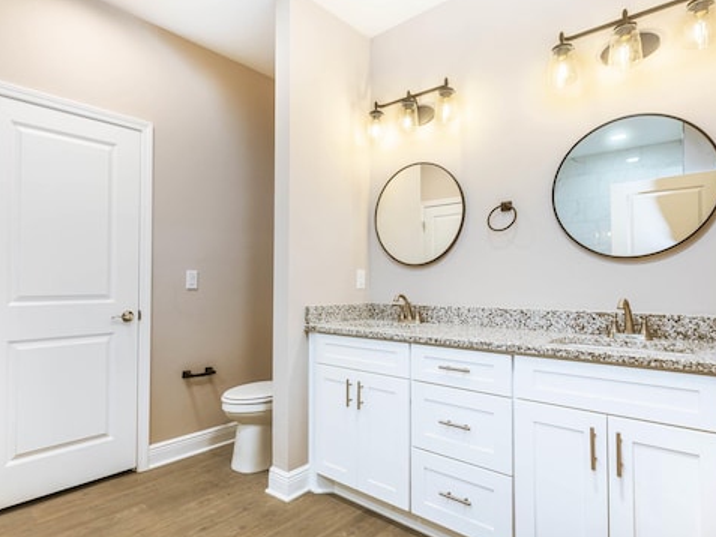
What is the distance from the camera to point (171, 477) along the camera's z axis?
7.88 ft

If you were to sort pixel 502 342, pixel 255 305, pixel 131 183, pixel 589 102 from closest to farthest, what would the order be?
pixel 502 342 < pixel 589 102 < pixel 131 183 < pixel 255 305

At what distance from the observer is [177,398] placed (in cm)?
268

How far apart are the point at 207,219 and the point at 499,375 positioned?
6.92 ft

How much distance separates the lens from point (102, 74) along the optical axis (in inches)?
94.9

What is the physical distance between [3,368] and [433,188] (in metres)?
2.38

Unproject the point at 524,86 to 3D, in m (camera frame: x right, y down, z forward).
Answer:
(0.84, -0.92, 2.19)

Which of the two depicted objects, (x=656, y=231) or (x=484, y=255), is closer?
(x=656, y=231)

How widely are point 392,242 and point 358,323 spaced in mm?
558

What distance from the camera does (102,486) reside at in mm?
2277

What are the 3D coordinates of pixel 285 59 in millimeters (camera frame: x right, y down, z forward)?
(-390, -1127, 2323)

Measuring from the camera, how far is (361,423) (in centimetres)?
208

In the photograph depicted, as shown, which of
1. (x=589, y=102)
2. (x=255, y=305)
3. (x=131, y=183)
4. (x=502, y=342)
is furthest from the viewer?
(x=255, y=305)

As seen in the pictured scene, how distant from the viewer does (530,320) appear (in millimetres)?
2104

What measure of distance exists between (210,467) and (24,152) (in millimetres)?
1979

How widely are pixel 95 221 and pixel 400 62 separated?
6.62 feet

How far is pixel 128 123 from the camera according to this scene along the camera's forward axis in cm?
248

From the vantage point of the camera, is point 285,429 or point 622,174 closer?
point 622,174

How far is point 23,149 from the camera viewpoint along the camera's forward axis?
2.09 meters

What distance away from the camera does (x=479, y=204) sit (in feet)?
7.65

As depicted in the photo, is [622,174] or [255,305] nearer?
[622,174]

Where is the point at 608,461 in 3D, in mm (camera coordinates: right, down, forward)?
(799, 616, 1382)

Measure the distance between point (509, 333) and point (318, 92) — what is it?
5.48ft
